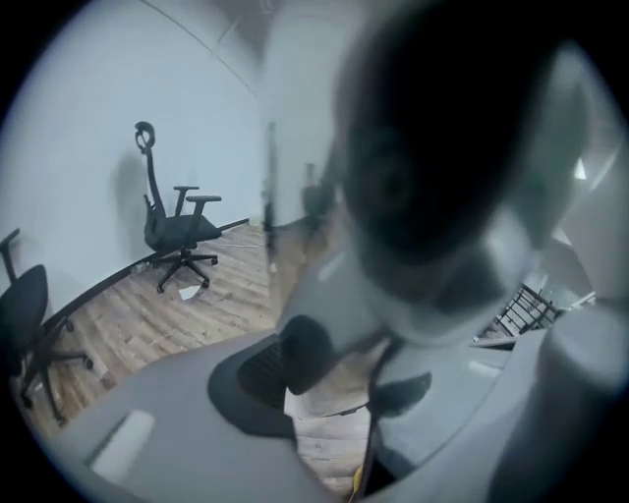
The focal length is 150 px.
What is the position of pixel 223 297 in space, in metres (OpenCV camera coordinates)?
(-0.762, 0.379, 1.067)

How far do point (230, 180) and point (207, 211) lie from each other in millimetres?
612

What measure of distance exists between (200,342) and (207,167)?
185.9cm

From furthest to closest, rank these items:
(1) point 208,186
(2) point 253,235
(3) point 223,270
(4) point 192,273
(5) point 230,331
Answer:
1. (2) point 253,235
2. (1) point 208,186
3. (3) point 223,270
4. (4) point 192,273
5. (5) point 230,331

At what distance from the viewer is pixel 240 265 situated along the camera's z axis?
1.519 metres

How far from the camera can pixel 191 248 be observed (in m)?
0.911

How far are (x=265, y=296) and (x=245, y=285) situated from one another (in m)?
0.232

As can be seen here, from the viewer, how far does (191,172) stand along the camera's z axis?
1.226m

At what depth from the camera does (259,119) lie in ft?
6.317

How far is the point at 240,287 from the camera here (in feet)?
4.056

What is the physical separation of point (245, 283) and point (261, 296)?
22.9 centimetres

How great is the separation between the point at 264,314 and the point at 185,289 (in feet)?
2.351

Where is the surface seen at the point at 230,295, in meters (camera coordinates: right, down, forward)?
(-0.723, 0.372, 1.112)

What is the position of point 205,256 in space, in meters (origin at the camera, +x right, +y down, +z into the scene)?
(-1.102, 0.060, 1.273)

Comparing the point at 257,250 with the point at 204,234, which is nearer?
the point at 204,234

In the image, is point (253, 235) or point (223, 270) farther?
point (253, 235)

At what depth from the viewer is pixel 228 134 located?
1488mm

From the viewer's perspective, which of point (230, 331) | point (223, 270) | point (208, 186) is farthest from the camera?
point (208, 186)

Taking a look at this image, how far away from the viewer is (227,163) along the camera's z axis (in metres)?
1.734

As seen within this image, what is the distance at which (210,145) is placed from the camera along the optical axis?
1319mm

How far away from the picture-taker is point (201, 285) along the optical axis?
1.079 metres

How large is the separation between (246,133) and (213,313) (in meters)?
2.464
